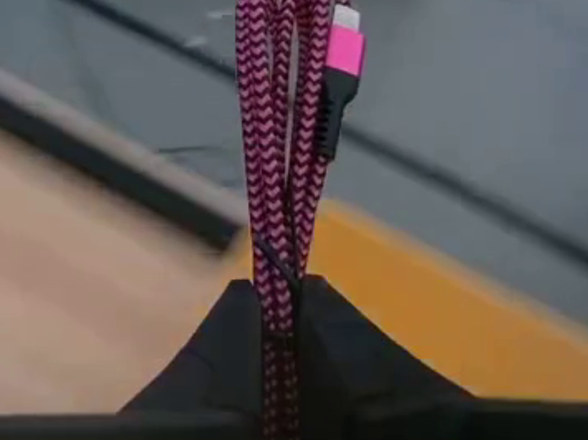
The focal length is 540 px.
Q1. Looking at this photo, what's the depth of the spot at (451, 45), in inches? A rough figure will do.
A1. 80in

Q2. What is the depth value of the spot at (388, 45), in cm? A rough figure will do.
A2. 194cm

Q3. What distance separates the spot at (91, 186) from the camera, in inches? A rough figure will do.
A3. 12in

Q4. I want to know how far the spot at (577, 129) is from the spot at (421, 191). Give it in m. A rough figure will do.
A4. 0.74m

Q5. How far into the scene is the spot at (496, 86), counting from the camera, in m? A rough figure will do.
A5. 1.99m

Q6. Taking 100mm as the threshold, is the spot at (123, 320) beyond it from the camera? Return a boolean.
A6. True

